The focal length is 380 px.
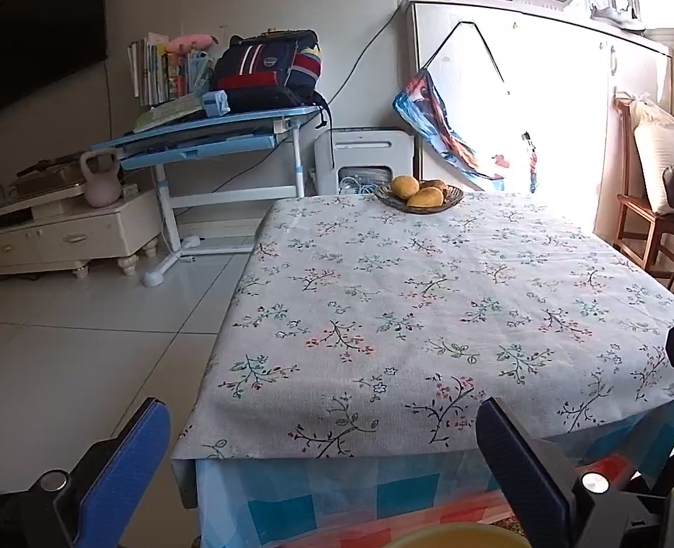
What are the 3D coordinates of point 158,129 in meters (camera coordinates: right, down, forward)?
(-0.542, -0.454, 1.031)

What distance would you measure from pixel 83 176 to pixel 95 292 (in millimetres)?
497

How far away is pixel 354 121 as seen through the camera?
4.831 ft

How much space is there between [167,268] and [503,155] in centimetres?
135.7

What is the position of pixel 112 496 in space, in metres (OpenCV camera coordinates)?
(-0.050, 0.049, 0.064)

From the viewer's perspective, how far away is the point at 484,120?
119.6cm

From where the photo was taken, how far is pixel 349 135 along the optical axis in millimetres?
1289

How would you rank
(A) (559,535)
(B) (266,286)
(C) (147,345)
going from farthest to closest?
(C) (147,345) > (B) (266,286) > (A) (559,535)

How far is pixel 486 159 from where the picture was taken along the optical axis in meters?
1.239

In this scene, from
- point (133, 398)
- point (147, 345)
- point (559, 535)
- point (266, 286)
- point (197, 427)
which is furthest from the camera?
point (147, 345)

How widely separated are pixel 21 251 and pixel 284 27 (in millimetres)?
1601

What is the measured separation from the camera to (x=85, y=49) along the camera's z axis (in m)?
1.272

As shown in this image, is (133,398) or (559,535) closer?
(559,535)

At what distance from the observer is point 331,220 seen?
1.831ft

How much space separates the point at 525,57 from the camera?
108.6cm

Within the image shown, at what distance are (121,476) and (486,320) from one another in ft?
0.997

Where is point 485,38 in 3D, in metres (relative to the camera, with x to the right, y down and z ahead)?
(0.522, -0.821, 1.075)

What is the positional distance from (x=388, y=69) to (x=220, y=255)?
1037mm

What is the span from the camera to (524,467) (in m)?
0.074

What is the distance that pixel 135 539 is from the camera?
488 mm

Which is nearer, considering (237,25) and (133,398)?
(133,398)

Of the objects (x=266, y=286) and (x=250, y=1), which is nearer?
(x=266, y=286)

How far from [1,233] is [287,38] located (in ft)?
5.447
